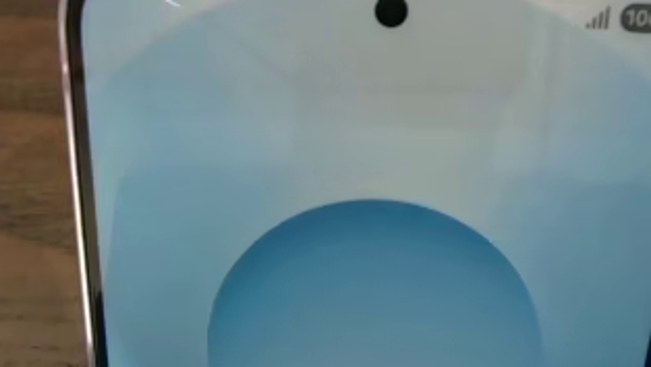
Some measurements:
- How far away from the viewer does point (237, 183) sit?
- 7.7 centimeters
- What distance is point (496, 92) from the camera at?
- 7.2 centimeters
- I'd like the distance from the camera to point (411, 241).
- 7.7 centimeters
- How far into the scene is point (73, 339), counting from the camera?
- 9.2 centimeters
- Where along the depth axis is point (160, 5), counting from the camera?
- 7.3 centimeters
